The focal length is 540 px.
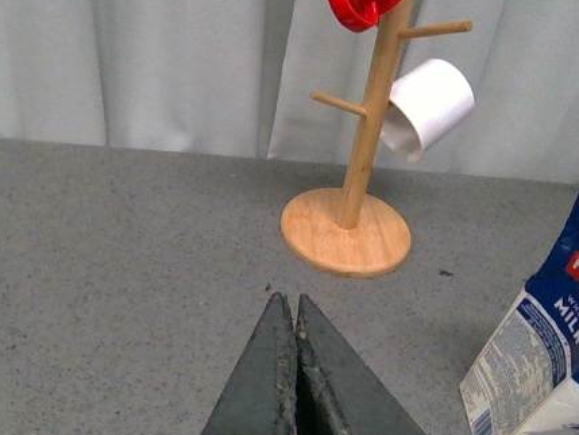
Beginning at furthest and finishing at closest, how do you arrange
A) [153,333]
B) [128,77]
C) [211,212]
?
[128,77] > [211,212] > [153,333]

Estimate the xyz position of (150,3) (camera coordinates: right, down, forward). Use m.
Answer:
(-0.146, -0.225, 0.552)

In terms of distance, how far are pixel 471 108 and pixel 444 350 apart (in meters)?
0.211

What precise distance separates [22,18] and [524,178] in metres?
0.617

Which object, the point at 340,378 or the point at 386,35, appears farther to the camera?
the point at 386,35

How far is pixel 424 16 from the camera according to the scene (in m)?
0.554

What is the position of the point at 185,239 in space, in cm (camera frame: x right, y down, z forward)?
(-10.2, 2.2, 52.0)

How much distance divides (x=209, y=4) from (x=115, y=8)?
105 mm

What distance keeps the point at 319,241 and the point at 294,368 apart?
0.445 m

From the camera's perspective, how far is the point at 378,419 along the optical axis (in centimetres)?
6.9

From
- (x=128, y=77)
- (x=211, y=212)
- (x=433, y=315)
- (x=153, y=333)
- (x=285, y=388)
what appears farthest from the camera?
(x=128, y=77)

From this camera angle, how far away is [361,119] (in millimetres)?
476

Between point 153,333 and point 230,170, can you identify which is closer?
point 153,333

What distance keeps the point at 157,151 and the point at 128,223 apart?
14.5 centimetres

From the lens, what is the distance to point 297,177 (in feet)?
2.089

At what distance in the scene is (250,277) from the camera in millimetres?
490

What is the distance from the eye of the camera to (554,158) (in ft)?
2.240

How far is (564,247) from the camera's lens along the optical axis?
1.070 ft

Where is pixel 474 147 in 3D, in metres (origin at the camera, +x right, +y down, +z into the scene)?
(0.220, -0.084, 0.673)

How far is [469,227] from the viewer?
1.970ft

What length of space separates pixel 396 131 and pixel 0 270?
1.270 ft

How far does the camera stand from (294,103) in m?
0.610

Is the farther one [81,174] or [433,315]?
[81,174]
